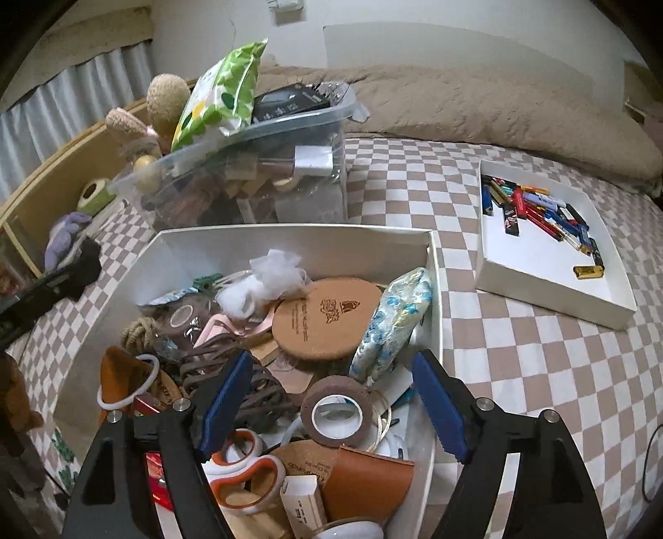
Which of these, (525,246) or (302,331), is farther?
(525,246)

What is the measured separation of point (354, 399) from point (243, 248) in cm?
18.2

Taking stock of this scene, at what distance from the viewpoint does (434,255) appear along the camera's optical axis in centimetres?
16.6

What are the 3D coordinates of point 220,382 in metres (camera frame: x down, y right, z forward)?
(0.036, -0.043, 0.084)

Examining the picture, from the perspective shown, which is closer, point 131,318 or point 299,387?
point 299,387

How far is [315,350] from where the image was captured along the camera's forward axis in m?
0.174

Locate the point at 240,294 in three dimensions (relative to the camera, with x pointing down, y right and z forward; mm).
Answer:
(8, -79, 206)

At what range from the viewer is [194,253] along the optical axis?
10.57 inches

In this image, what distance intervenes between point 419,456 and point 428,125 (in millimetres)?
715

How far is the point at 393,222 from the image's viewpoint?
0.375 m

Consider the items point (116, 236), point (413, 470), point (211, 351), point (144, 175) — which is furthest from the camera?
point (116, 236)

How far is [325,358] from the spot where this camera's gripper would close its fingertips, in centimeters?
4.4

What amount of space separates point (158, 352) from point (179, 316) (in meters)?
0.043

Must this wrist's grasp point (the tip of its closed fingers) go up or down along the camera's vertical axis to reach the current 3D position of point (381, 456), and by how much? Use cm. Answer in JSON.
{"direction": "down", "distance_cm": 5.8}

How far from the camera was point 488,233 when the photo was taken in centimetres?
33.1

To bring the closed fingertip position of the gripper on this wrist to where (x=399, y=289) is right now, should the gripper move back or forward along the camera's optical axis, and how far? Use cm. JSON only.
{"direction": "forward", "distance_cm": 2.4}

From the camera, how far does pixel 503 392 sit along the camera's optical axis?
192mm

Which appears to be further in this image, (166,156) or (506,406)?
(166,156)

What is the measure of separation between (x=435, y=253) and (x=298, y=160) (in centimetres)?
19.9

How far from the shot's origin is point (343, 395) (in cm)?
13.4

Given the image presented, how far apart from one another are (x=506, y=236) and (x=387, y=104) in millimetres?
519

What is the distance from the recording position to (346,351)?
170 millimetres

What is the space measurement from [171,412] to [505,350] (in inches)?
11.16

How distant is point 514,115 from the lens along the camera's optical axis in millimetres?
441

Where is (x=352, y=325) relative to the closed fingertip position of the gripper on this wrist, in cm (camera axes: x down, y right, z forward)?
(-0.7, 1.2, 5.7)

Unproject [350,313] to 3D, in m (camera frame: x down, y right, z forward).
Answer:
(0.022, 0.013, 0.198)

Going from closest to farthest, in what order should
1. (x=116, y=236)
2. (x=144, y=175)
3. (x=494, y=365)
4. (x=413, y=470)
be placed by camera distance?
1. (x=413, y=470)
2. (x=494, y=365)
3. (x=144, y=175)
4. (x=116, y=236)
